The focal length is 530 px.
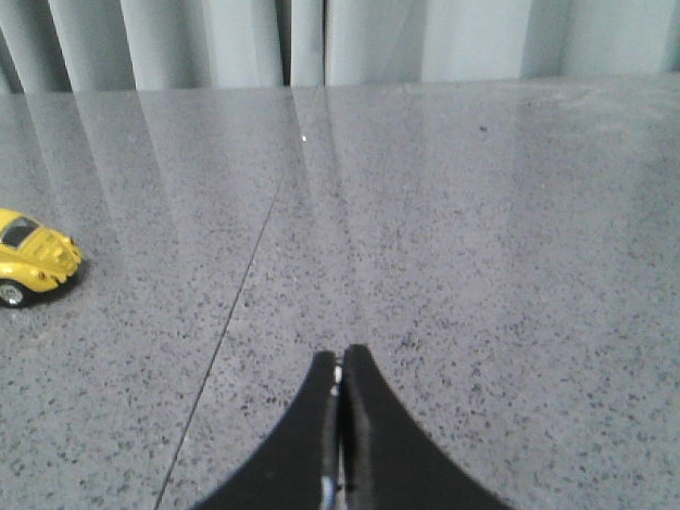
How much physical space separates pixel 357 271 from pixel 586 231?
13.9cm

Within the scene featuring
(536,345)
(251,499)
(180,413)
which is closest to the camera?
(251,499)

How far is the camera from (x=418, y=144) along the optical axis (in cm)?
46.0

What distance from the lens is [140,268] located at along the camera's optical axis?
300 millimetres

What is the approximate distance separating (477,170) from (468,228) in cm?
9.5

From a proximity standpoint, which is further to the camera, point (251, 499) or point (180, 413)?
point (180, 413)

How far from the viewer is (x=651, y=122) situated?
0.486 meters

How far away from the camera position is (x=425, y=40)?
0.662 metres

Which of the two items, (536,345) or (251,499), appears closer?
(251,499)

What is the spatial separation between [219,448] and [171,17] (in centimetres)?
60.9

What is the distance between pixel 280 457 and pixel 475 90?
0.597 meters

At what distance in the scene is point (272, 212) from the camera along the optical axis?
356 mm

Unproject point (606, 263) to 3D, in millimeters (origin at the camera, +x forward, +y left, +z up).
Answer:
(284, -140, -4)

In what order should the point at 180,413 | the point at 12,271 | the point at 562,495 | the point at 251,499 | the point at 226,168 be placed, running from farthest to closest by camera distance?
the point at 226,168 > the point at 12,271 > the point at 180,413 > the point at 562,495 > the point at 251,499

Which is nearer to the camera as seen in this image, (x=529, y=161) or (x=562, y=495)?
(x=562, y=495)

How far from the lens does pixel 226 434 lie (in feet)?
0.644

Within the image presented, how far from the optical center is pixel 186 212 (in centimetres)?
36.2

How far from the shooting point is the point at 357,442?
0.080 meters

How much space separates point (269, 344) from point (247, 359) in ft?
0.042

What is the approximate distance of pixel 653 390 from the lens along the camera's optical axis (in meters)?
0.206

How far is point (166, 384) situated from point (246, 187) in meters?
0.204

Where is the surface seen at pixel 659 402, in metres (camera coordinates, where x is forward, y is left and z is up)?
(0.201, -0.118, -0.054)

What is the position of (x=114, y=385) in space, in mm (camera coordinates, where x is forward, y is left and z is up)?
(221, 92, -53)
